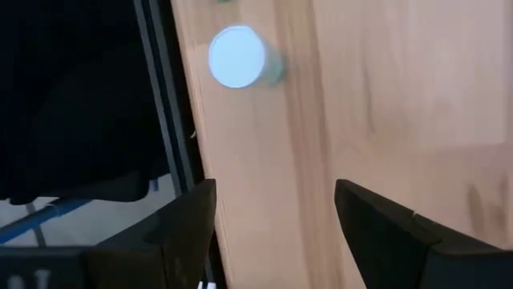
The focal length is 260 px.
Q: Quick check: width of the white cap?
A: 2.5 cm
